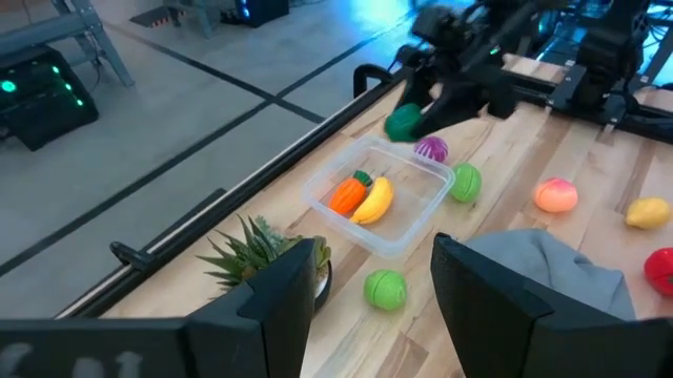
Q: distance between the orange carrot at <347, 194> and the surface at <307, 218>? Answer: 7.6 cm
Which is nearer to the camera, would you say: the surface at <325, 154> or the surface at <307, 218>? Answer: The surface at <307, 218>
Which lies at a shorter distance from the camera: the surface at <512, 15> or the yellow banana at <374, 200>? Answer: The surface at <512, 15>
In this photo, does the orange carrot at <347, 194> lie less than 70 cm from the point the shot was taken from? (yes/no) Answer: Yes
Let me check the distance from the surface at <471, 219> to the surface at <260, 312>. Answer: 49.6 cm
Which is closest to the camera between the surface at <260, 312> and the surface at <471, 219>? Answer: The surface at <260, 312>
Which of the surface at <347, 303> and the surface at <345, 133> is at the front, depth-wise? Answer: The surface at <347, 303>
